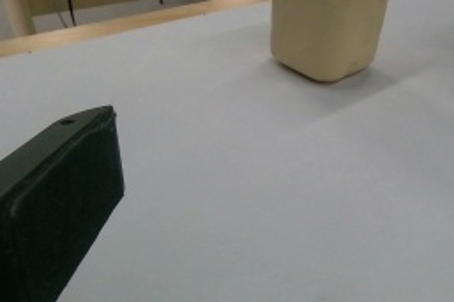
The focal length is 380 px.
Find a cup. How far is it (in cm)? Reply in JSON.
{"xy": [332, 2], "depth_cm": 30.2}
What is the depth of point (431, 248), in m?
0.21
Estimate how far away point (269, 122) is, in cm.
29.5
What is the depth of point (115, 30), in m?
0.47
